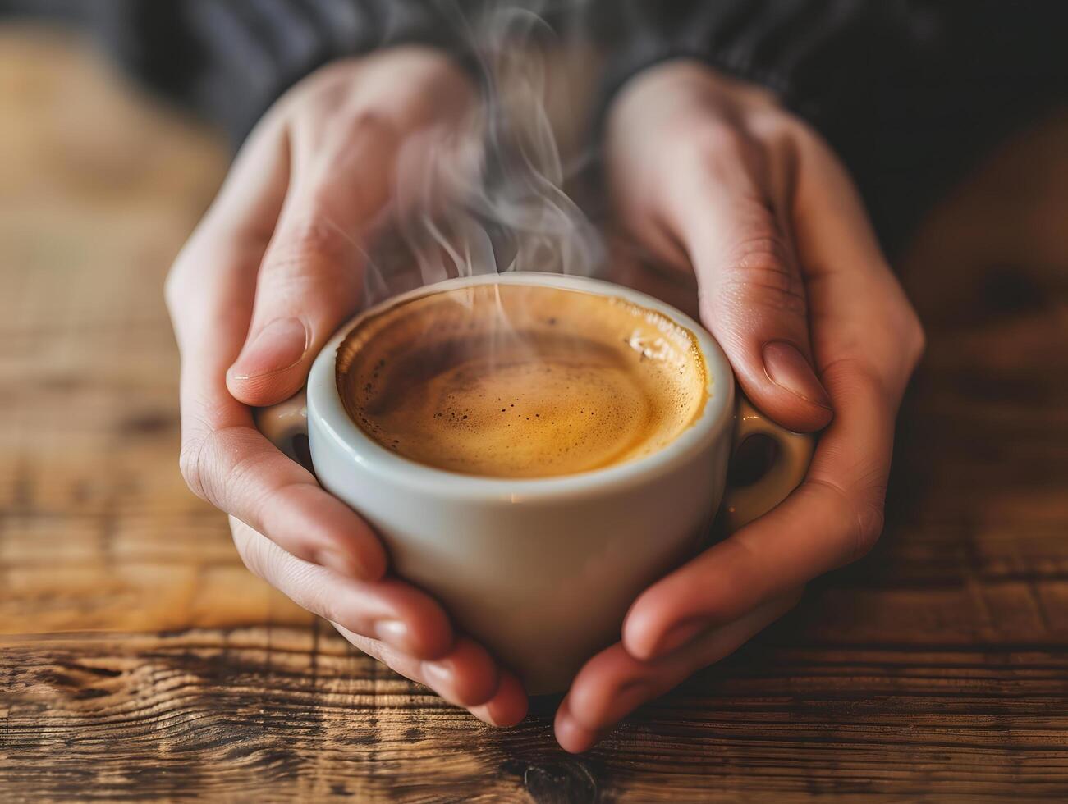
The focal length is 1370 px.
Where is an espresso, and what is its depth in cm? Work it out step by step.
Location: (522, 380)
Edge pixels: (340, 377), (705, 383)
Apparent size = sqrt((705 - 340)^2 + (383 - 377)^2) = 365 px
Physical size ≈ 8.5 cm
Distance = focal length * physical size / apparent size = 1370 * 8.5 / 365 = 31.9 cm
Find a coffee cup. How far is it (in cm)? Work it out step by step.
Location: (543, 524)
Edge pixels: (261, 426), (777, 503)
Apparent size = sqrt((777 - 261)^2 + (503 - 426)^2) = 522 px
Physical size ≈ 10.4 cm
Distance = focal length * physical size / apparent size = 1370 * 10.4 / 522 = 27.3 cm
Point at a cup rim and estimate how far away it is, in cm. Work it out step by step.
Location: (525, 486)
Edge pixels: (308, 415), (731, 399)
Apparent size = sqrt((731 - 308)^2 + (415 - 399)^2) = 423 px
Physical size ≈ 8.5 cm
Distance = focal length * physical size / apparent size = 1370 * 8.5 / 423 = 27.5 cm
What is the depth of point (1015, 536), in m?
0.344
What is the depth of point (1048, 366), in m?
0.412
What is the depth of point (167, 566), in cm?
33.7
